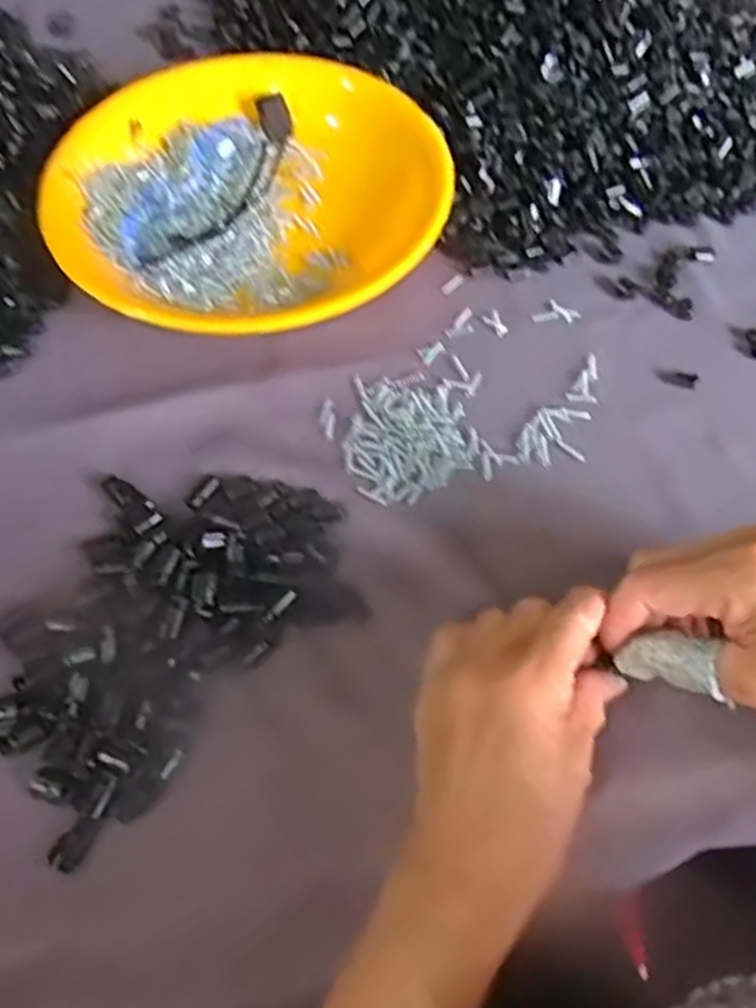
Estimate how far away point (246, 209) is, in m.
0.487
